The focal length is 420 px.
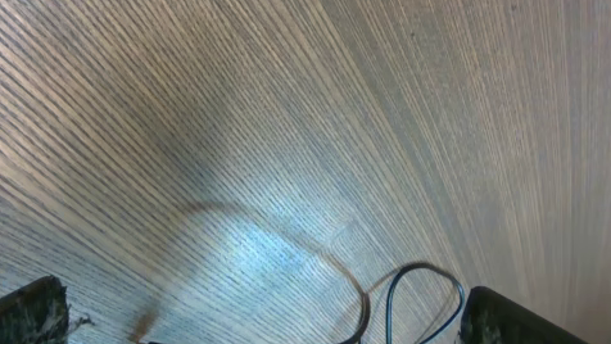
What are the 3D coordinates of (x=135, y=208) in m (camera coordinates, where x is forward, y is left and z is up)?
(0.166, 0.070, -0.015)

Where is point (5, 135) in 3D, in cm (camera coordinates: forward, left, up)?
(12.8, 9.8, 1.2)

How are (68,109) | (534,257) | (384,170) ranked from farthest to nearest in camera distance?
(534,257)
(384,170)
(68,109)

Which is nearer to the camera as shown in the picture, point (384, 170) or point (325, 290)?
point (384, 170)

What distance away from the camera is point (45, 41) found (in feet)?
0.403

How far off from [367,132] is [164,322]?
140 mm

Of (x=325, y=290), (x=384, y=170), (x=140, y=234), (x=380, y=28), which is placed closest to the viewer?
(x=140, y=234)

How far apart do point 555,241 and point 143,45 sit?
17.44 inches

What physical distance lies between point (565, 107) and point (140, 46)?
0.314 metres

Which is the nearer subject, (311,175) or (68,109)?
(68,109)

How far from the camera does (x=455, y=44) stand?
0.750 ft

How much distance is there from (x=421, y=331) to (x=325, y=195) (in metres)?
0.205

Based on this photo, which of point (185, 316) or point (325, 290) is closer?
point (185, 316)

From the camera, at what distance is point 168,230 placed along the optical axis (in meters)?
0.179

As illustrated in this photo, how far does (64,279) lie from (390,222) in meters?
0.184

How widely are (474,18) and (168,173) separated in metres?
0.179

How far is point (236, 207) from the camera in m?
0.195

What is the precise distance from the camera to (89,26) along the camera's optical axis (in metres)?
0.128

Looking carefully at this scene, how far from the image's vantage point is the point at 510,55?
260 millimetres

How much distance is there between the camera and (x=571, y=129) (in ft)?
1.142

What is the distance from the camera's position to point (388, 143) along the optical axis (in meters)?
0.234

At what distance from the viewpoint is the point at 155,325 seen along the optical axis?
199 millimetres

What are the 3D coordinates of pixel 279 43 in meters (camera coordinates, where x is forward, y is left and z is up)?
(0.169, 0.011, 0.053)
